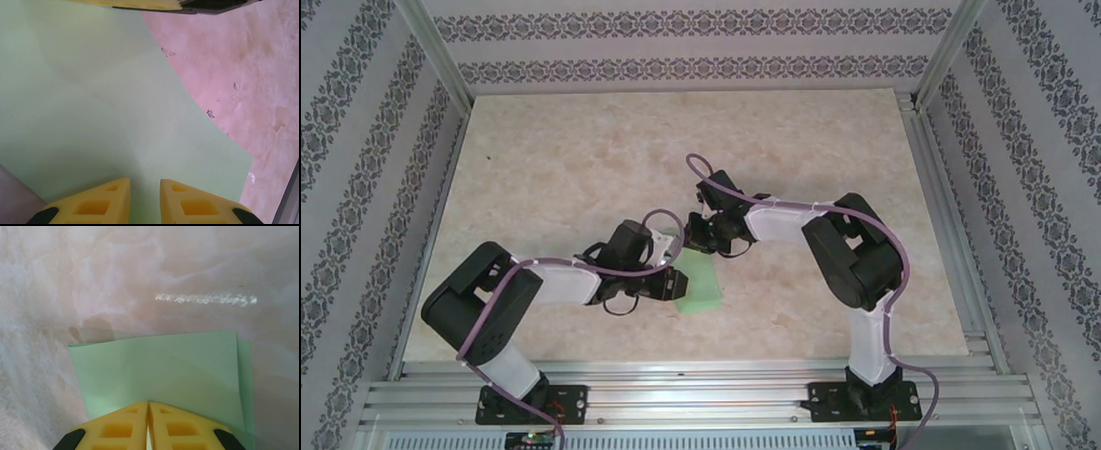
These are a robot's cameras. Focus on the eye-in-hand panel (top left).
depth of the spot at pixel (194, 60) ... 5.4 inches
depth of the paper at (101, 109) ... 3.6 inches
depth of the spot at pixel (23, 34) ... 2.9 inches
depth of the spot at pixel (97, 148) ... 3.5 inches
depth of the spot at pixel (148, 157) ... 4.2 inches
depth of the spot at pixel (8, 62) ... 2.8 inches
